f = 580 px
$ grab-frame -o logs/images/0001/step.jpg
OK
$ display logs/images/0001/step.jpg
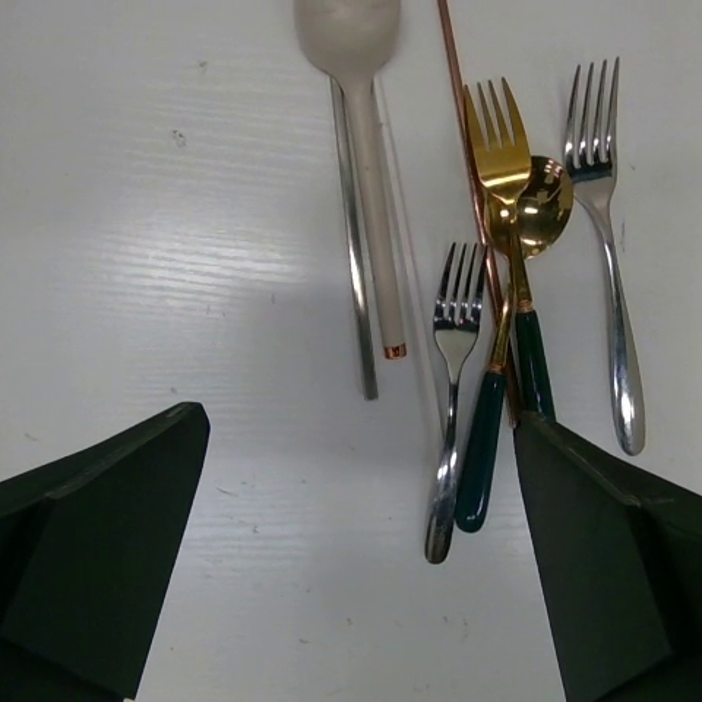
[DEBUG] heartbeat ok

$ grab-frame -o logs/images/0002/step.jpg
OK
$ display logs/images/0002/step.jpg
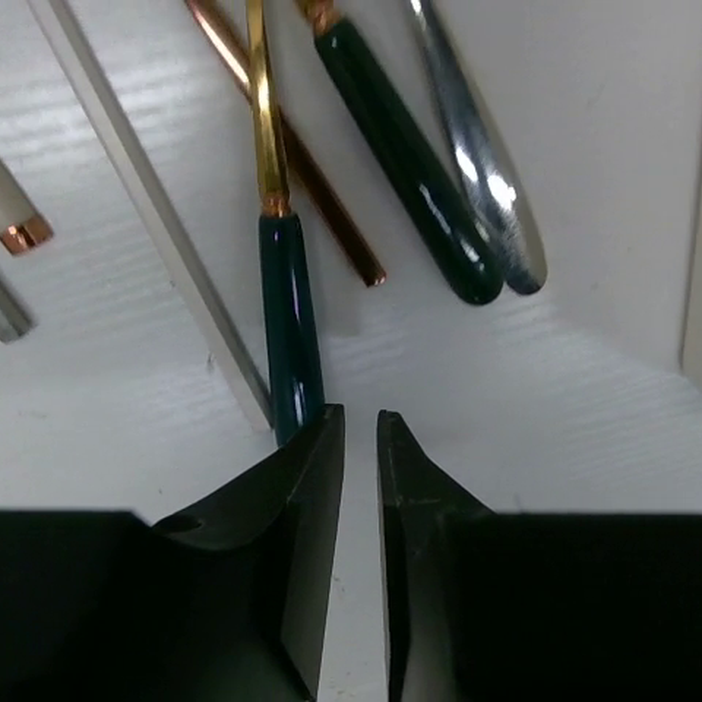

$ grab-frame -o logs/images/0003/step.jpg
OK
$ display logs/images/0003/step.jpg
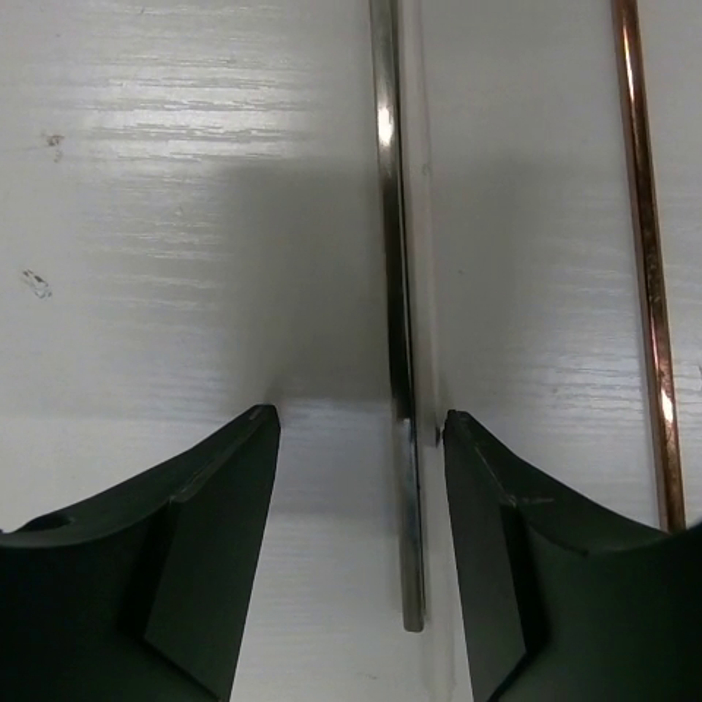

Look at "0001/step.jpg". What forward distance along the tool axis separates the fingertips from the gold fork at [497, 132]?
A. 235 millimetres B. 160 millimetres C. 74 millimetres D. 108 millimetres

B.

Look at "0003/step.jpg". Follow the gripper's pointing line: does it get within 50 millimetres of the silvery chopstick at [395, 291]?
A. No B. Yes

B.

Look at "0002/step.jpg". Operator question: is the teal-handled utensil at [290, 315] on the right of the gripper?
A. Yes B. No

B.

